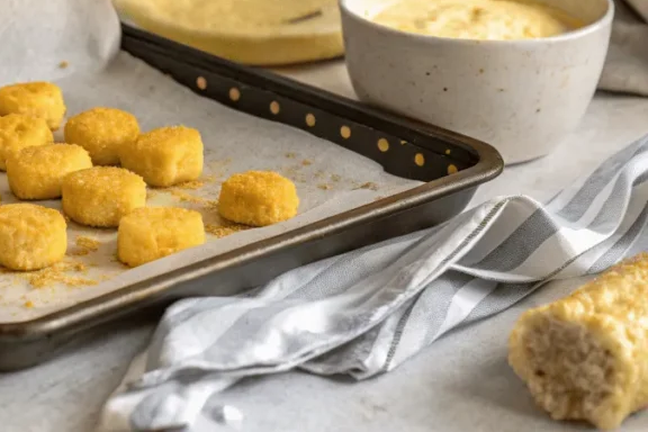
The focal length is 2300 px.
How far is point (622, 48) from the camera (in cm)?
124.0
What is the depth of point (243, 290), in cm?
101.7
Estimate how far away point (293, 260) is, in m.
1.021
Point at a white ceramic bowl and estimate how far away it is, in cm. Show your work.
Position in the image: (476, 68)
Edges: (345, 38), (599, 73)
Size in pixels = √((599 − 345)² + (73 − 38)²) = 256 px
Actual size ≈ 12.5 cm
Distance from the camera = focal length × actual size / size in pixels = 2300 × 12.5 / 256 = 112.3 cm
